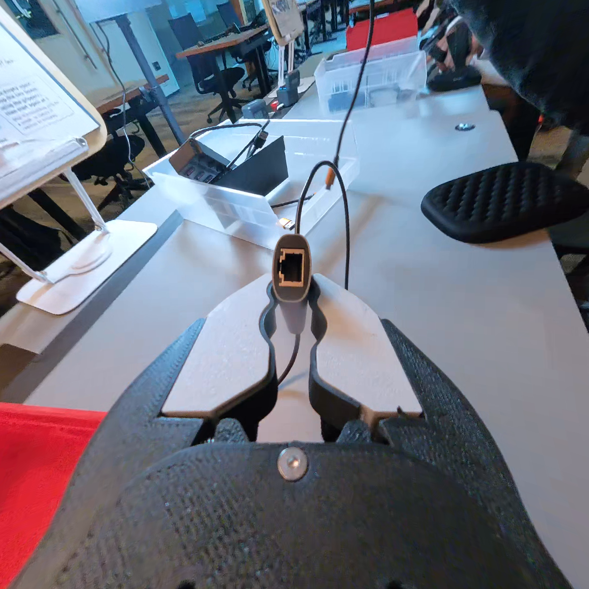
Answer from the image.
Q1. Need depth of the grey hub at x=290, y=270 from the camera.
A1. It's 102 mm away.

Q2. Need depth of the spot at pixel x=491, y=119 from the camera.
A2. It's 497 mm away.

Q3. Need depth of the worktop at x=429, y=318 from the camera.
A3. It's 259 mm away.

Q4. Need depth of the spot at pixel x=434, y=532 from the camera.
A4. It's 41 mm away.

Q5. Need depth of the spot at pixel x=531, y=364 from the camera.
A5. It's 214 mm away.

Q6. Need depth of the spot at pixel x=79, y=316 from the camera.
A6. It's 370 mm away.

